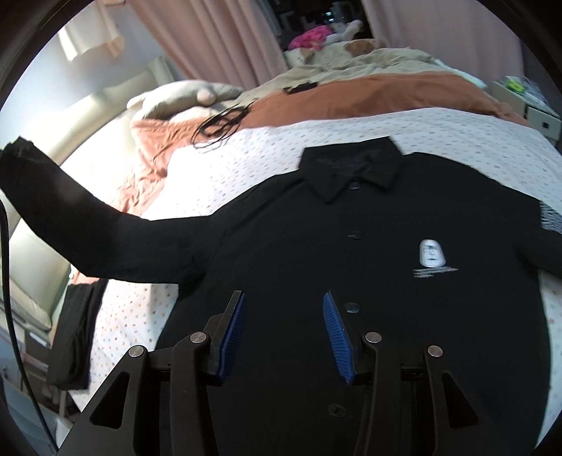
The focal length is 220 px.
How much farther from the viewer is the spot at pixel (250, 253) than the spot at pixel (244, 416)? (Unit: centimetres) Roughly is fine. Format: JSON
Answer: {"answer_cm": 14}
How far apart, point to point, are the spot at pixel (296, 316) and the spot at pixel (359, 184)? (Unit: centimetres) Roughly is fine. Format: JSON
Answer: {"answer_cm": 22}
Which of the spot at pixel (359, 184) and the spot at pixel (291, 335) is the camera farther from? Format: JSON
Answer: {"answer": "spot at pixel (359, 184)"}
Depth reading at the spot at pixel (363, 227)? (Unit: centimetres) Roughly is fine. Format: JSON
Answer: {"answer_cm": 27}
